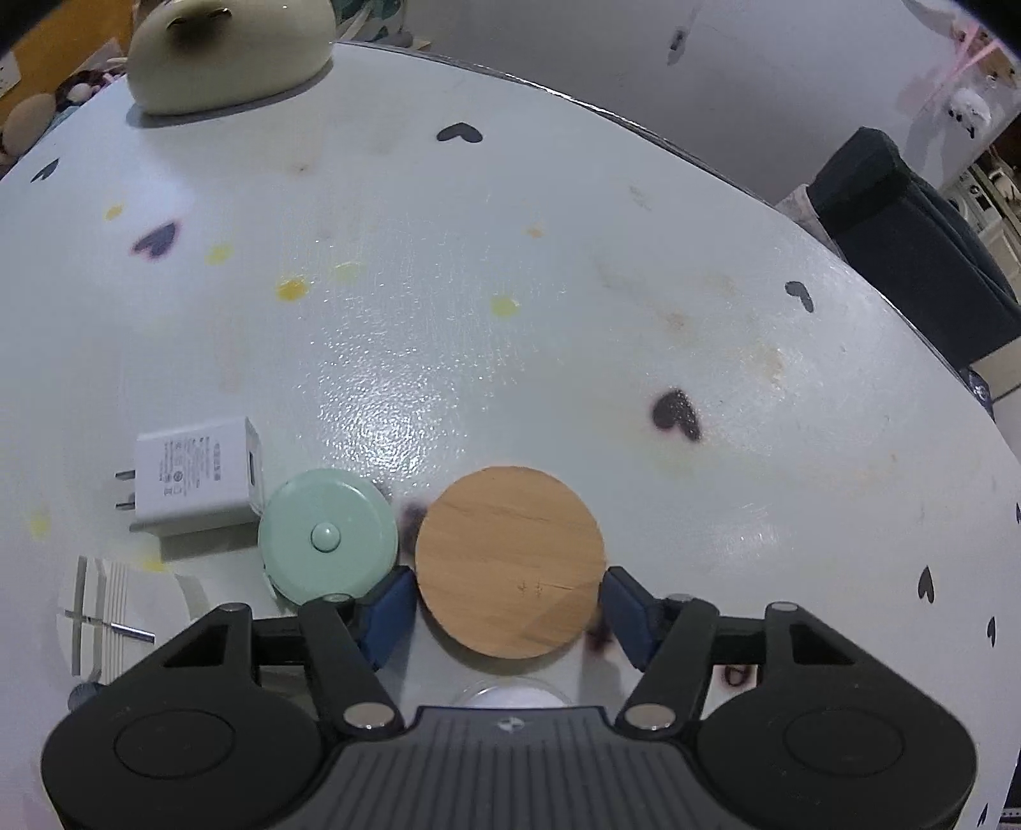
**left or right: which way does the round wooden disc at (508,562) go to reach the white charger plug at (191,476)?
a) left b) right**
a)

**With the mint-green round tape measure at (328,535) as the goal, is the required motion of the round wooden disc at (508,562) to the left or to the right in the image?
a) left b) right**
a)

